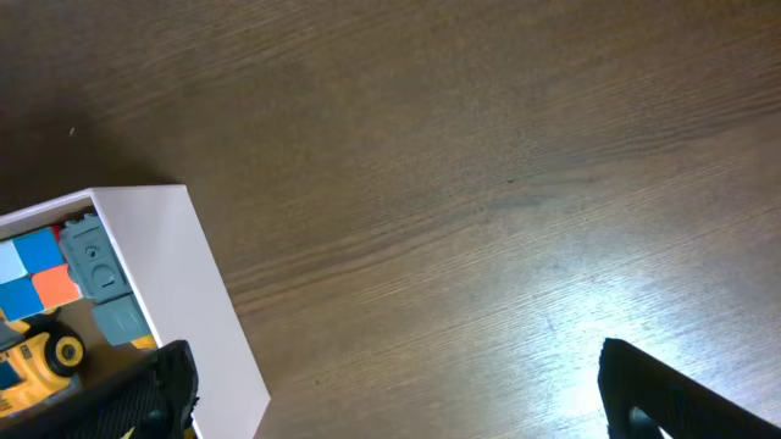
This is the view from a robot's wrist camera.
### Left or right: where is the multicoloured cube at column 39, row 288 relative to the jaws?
left

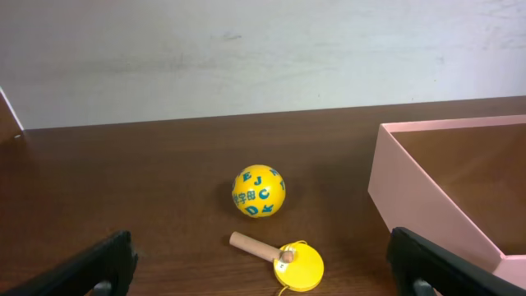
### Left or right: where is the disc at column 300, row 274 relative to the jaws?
right

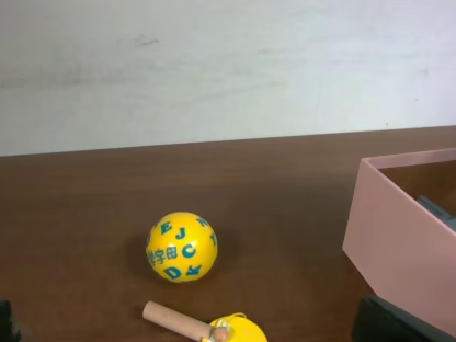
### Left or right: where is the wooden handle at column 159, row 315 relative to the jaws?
left

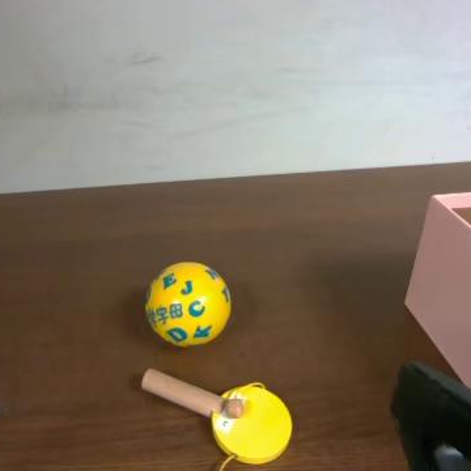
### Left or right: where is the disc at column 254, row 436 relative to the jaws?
right

